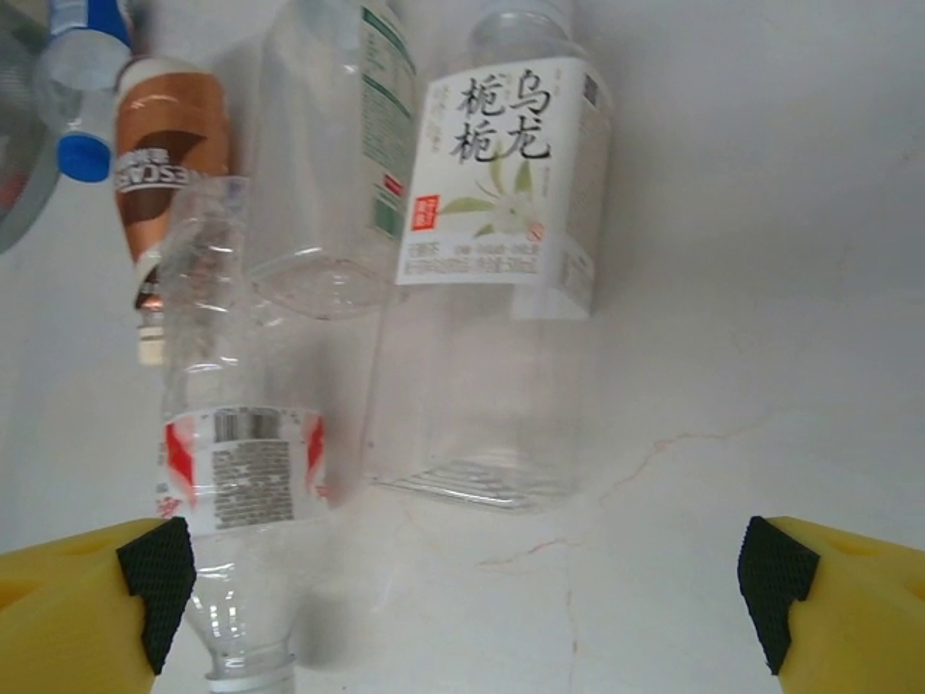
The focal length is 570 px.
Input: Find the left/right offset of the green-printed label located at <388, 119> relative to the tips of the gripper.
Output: Left by 3 centimetres.
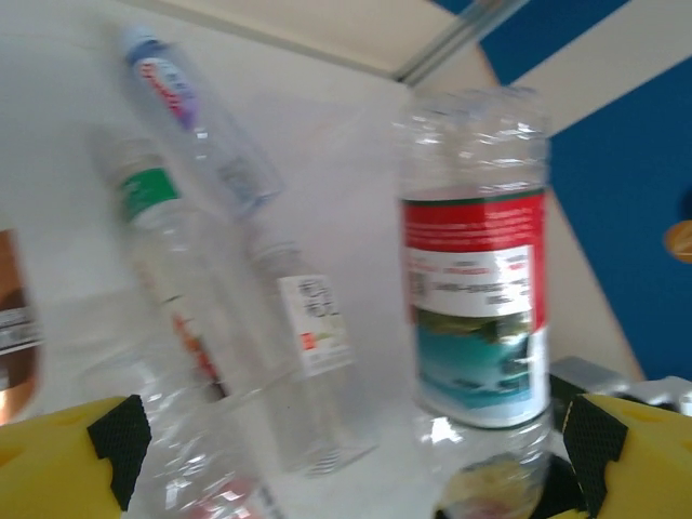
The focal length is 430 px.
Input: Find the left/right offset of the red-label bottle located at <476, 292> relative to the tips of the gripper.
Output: Right by 5 centimetres.
